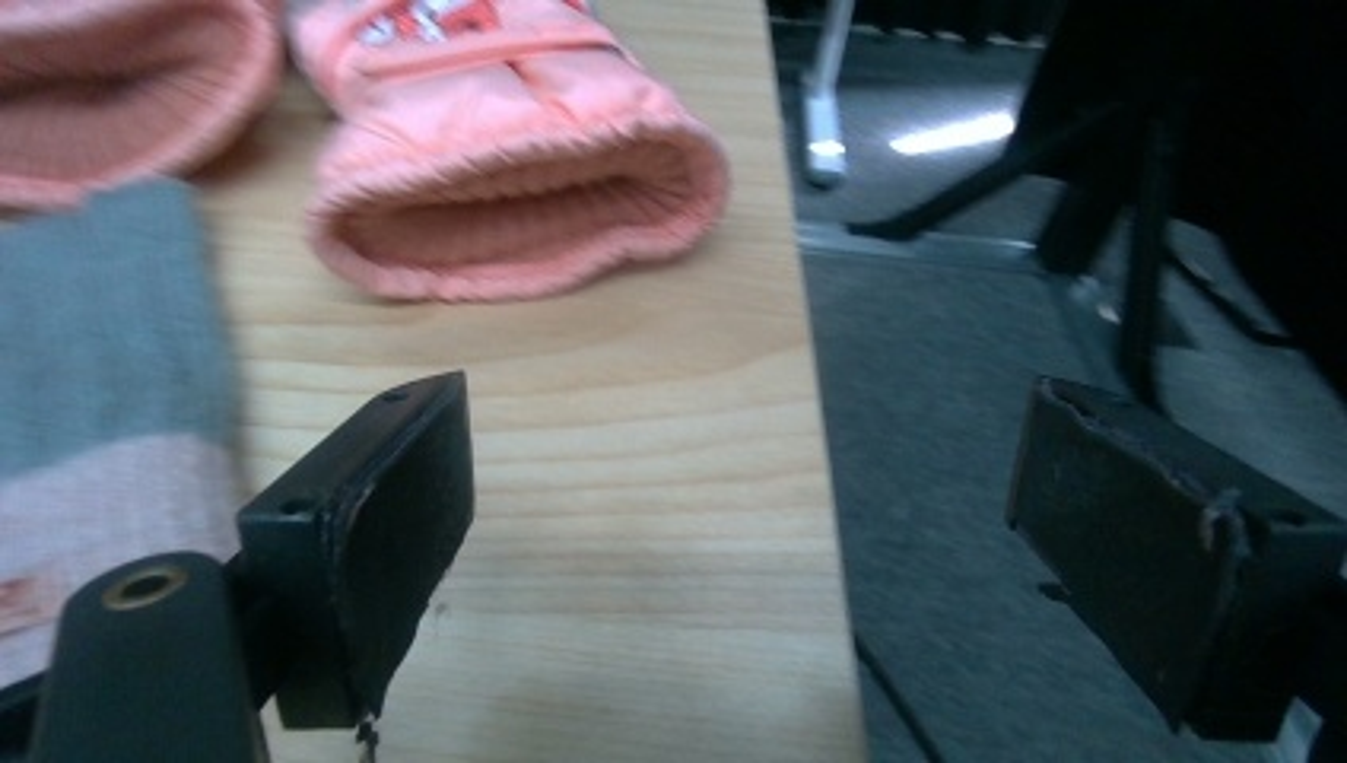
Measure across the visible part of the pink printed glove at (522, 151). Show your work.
Real span ≈ 9.1 cm
Endpoints: (325, 151), (719, 151)
Span in the image = 719 - 325 = 394 px
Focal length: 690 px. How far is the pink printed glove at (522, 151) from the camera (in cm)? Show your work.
Depth = focal length · real span / span in the image = 690 · 9.1 / 394 = 15.9 cm
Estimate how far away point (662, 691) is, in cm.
11.6
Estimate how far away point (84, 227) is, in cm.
17.3
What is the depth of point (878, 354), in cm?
103.5
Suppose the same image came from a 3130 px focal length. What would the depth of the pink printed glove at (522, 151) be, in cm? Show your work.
Depth = focal length · real span / span in the image = 3130 · 9.1 / 394 = 72.3 cm
